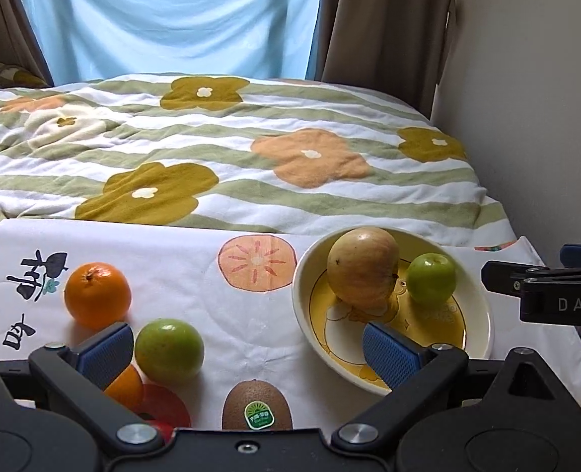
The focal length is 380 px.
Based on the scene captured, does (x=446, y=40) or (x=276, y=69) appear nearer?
(x=446, y=40)

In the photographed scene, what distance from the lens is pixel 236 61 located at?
4.876ft

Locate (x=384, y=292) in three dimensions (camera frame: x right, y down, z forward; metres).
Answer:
(0.083, 0.049, 0.320)

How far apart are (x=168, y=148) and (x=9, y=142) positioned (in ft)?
1.681

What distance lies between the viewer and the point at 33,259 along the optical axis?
343 millimetres

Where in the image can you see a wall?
(557,93)

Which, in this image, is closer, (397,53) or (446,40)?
(446,40)

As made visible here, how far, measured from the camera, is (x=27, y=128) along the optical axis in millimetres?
874

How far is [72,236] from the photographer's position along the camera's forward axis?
0.378 metres

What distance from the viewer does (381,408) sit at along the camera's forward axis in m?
0.072

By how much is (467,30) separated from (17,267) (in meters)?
1.476

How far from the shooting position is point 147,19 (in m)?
1.297

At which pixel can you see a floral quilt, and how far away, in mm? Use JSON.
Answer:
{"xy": [204, 154], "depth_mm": 864}

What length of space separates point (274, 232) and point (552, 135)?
804mm

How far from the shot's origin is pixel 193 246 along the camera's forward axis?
1.293 ft

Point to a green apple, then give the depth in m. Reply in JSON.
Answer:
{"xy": [169, 351], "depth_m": 0.253}

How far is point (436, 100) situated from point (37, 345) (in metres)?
1.562

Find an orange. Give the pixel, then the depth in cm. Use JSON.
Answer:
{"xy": [97, 295], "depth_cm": 27.8}

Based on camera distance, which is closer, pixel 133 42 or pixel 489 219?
pixel 489 219

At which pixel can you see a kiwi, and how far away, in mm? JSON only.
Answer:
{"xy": [257, 405], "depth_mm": 237}

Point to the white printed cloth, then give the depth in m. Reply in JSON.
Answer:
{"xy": [174, 264], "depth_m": 0.370}

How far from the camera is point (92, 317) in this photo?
0.279m

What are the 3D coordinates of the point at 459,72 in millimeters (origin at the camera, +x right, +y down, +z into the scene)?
(656, -613, 1228)
